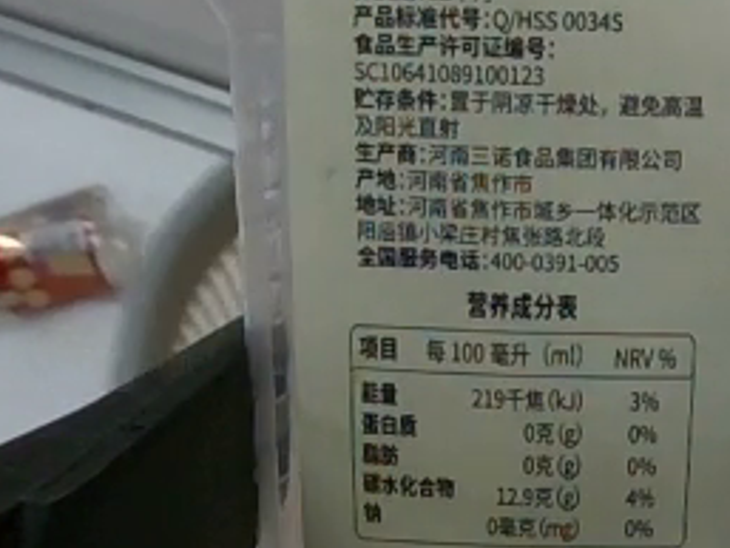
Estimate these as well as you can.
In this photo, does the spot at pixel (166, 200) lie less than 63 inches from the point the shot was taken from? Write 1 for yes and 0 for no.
1
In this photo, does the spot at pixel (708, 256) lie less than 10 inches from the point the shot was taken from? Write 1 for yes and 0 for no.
1
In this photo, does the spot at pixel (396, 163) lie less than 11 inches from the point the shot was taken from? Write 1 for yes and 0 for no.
1
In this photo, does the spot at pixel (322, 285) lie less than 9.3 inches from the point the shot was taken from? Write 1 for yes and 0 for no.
1
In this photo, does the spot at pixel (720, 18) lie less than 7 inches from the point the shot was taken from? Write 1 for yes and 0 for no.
1
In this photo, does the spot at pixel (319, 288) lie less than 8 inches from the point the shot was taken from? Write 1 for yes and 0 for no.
1
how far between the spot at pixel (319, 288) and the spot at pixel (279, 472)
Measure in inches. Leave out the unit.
1
